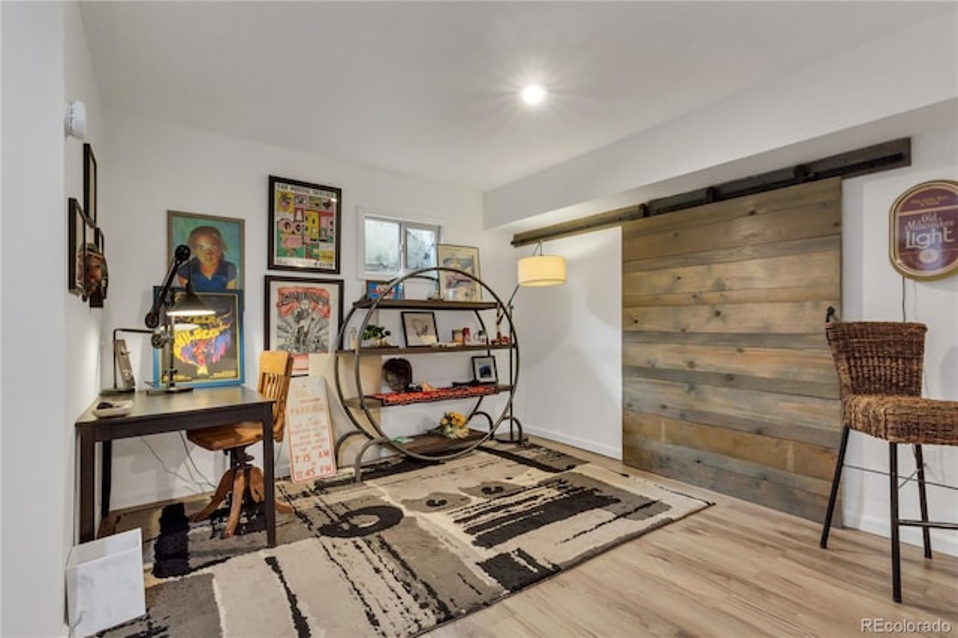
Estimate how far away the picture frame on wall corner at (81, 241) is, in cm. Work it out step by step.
Opposite edges: (77, 199), (77, 295)
Physical size ≈ 36.2 cm
Apparent size = 295 − 199 = 96 px
Focal length ≈ 460 px
Distance from the camera = focal length × physical size ÷ apparent size = 460 × 36.2 ÷ 96 = 173.5 cm
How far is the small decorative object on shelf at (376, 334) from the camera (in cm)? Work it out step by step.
Opposite edges: (362, 335), (390, 335)
Physical size ≈ 23.1 cm
Apparent size = 390 − 362 = 28 px
Distance from the camera = focal length × physical size ÷ apparent size = 460 × 23.1 ÷ 28 = 379.5 cm
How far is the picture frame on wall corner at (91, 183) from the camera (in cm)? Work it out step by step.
Opposite edges: (90, 143), (90, 220)
Physical size ≈ 36.0 cm
Apparent size = 220 − 143 = 77 px
Distance from the camera = focal length × physical size ÷ apparent size = 460 × 36.0 ÷ 77 = 215.1 cm
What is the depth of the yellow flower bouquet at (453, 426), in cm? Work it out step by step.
Opposite edges: (437, 427), (468, 427)
Physical size ≈ 27.1 cm
Apparent size = 468 − 437 = 31 px
Distance from the camera = focal length × physical size ÷ apparent size = 460 × 27.1 ÷ 31 = 402.1 cm
